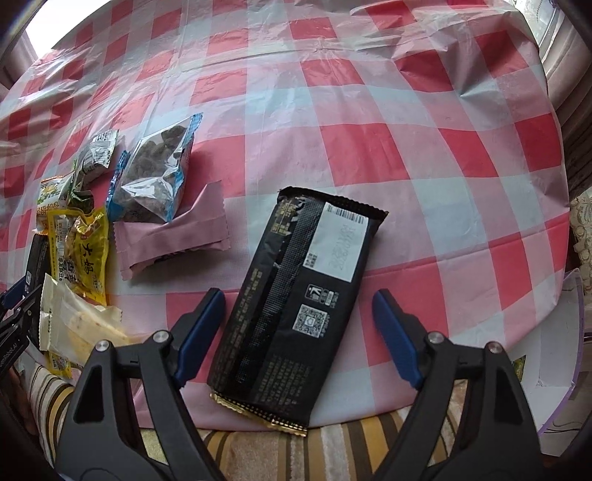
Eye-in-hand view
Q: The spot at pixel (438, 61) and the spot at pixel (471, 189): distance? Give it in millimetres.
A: 159 millimetres or so.
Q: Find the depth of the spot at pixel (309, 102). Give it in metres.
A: It's 0.170 metres away.
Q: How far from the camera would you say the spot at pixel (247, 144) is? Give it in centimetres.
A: It's 15.4 centimetres away.
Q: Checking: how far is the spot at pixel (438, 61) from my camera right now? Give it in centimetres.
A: I'd estimate 16.6 centimetres.
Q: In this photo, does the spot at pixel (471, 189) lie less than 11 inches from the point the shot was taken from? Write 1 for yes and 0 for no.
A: 1
